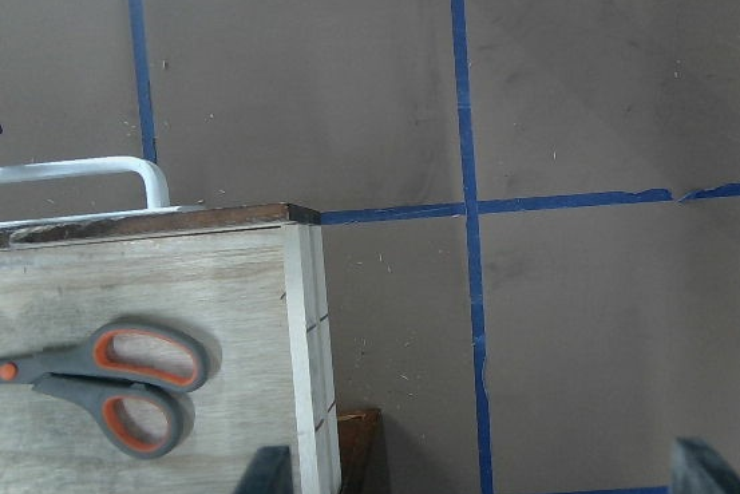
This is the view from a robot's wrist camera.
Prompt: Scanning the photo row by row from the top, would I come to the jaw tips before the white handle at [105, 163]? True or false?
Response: False.

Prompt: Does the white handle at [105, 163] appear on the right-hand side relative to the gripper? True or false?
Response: False.

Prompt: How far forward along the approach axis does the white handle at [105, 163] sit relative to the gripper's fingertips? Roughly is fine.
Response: 18 centimetres.

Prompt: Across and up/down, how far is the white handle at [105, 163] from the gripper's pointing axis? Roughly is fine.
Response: 19 centimetres left and 8 centimetres up.

